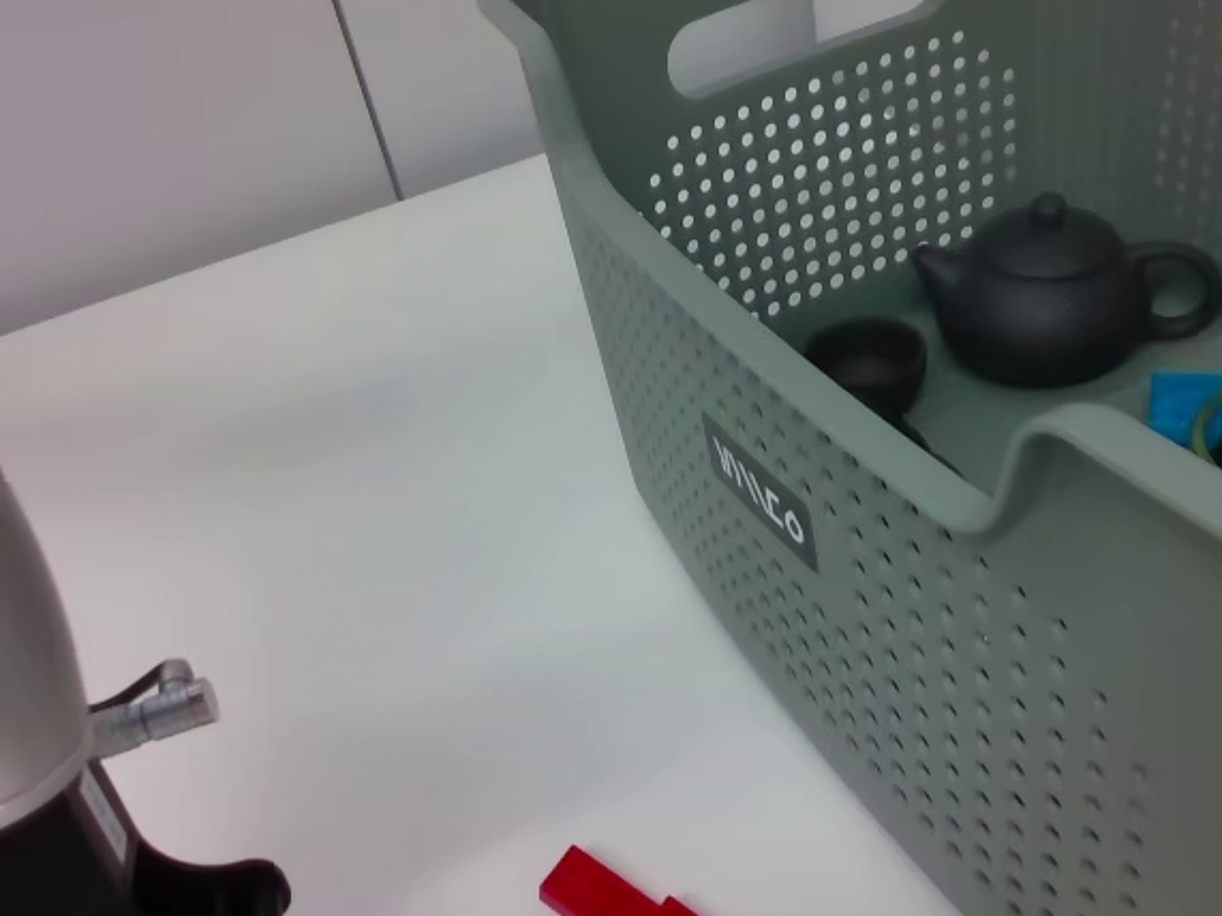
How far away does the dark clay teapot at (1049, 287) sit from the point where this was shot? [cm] 48.4 centimeters.
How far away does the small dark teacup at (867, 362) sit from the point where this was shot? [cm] 51.0 centimeters.
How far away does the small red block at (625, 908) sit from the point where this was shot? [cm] 35.3 centimeters.
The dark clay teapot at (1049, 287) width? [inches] 3.7 inches.
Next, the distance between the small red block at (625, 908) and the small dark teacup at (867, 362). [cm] 24.0 centimeters.
